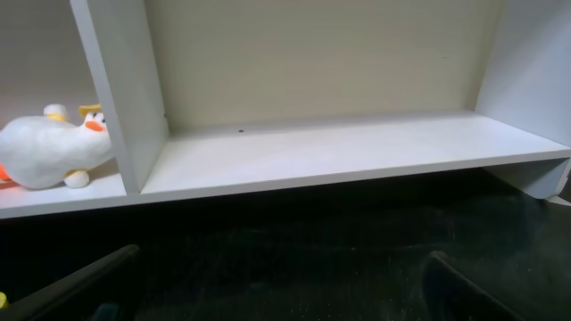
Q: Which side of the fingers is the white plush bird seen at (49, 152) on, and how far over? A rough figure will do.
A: Left by 23 centimetres
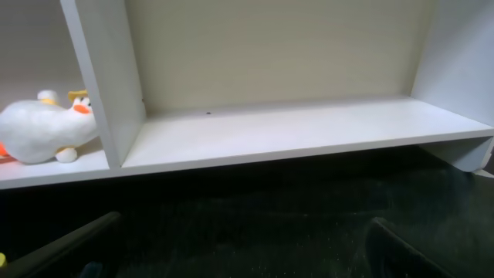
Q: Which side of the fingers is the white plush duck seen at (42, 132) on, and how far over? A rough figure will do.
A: Left by 23 centimetres
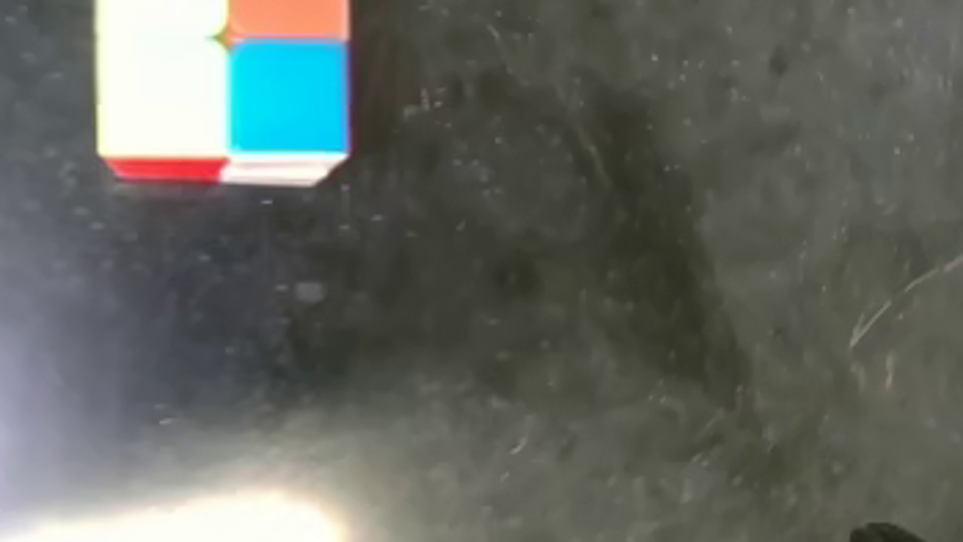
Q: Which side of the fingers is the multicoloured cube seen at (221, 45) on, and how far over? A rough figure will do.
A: Left by 4 centimetres
